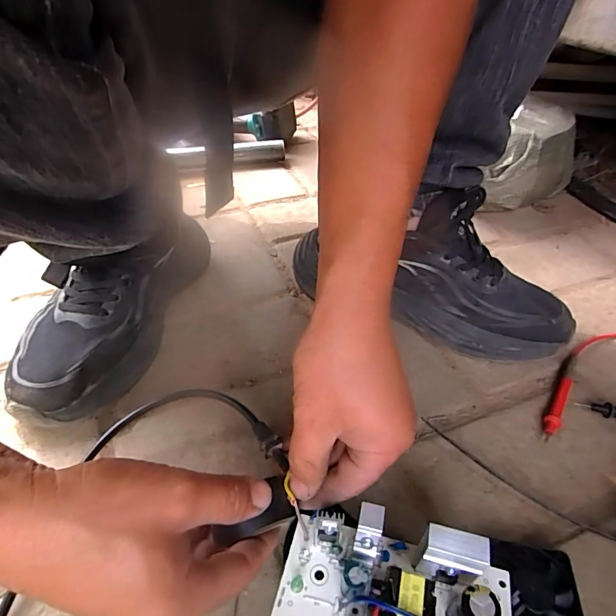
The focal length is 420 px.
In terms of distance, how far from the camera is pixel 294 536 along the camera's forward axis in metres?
0.24

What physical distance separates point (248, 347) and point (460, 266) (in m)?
0.21

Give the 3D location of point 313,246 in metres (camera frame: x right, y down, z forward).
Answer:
(0.006, -0.062, 0.437)

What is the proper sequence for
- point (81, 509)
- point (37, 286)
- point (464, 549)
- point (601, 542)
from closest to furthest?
point (81, 509)
point (464, 549)
point (601, 542)
point (37, 286)

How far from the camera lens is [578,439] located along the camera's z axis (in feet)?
1.08

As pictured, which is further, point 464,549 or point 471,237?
point 471,237

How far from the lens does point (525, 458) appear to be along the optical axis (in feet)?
1.04

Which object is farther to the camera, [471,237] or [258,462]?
[471,237]

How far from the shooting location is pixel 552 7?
278 mm

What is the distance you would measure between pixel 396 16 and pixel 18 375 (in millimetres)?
355

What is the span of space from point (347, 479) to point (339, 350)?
74 mm

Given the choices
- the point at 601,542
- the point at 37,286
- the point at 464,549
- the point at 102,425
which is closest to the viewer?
the point at 464,549

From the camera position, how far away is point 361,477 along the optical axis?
0.22 metres

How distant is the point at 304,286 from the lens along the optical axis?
0.44 meters

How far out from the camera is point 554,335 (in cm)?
37.1

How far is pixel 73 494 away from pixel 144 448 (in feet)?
0.53

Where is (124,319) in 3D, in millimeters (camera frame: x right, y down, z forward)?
(-156, 10, 364)

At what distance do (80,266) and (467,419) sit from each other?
0.34 m

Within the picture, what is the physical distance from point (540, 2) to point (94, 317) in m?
0.39

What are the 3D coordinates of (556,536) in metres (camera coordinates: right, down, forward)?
(0.167, 0.153, 0.270)

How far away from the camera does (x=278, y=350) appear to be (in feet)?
1.32

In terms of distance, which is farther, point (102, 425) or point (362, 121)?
point (102, 425)

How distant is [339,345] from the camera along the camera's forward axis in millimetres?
215
